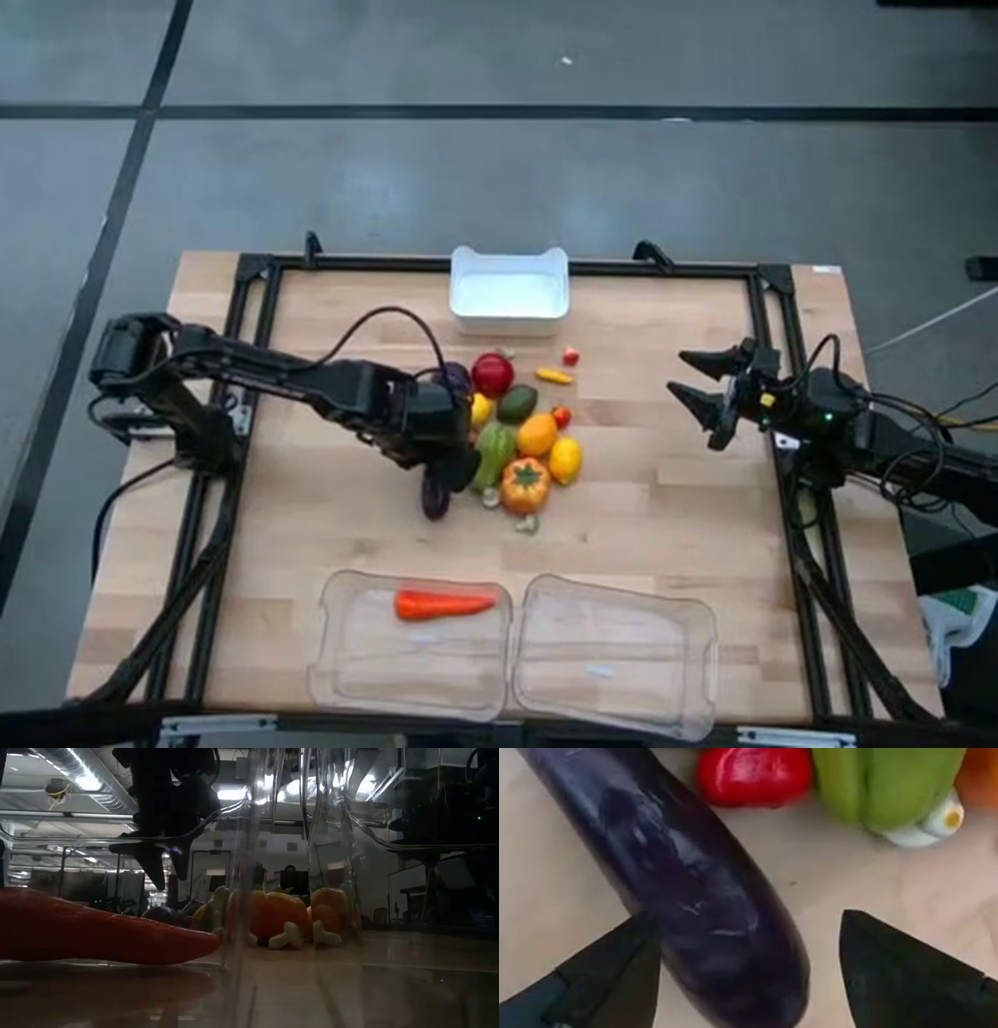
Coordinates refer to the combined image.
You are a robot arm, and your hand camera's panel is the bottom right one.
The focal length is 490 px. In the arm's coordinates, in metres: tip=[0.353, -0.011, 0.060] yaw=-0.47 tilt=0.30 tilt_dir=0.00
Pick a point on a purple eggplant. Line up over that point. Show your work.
Purple eggplant: at (641, 826)
Spot straight below the gripper: (712, 905)
Error right in the image ≈ -0.016 m
Error up in the image ≈ 0.021 m
Image right, in the arm's axes = (cos(yaw), sin(yaw)) = (cos(-0.47), sin(-0.47)) = (0.892, -0.453)
Image up, in the arm's axes = (-sin(yaw), cos(yaw)) = (0.453, 0.892)
Move = error right × image right + error up × image up = -0.016 × (0.892, -0.453) + 0.021 × (0.453, 0.892) = (-0.005, 0.026) m
Goal = tip + move = (0.353, -0.011) + (-0.005, 0.026) = (0.348, 0.015) m
Distance to move = √((-0.005)² + 0.026²) = 0.026 m
Lined up before the move (within 0.02 m)? 0.026 ≥ 0.02, so no
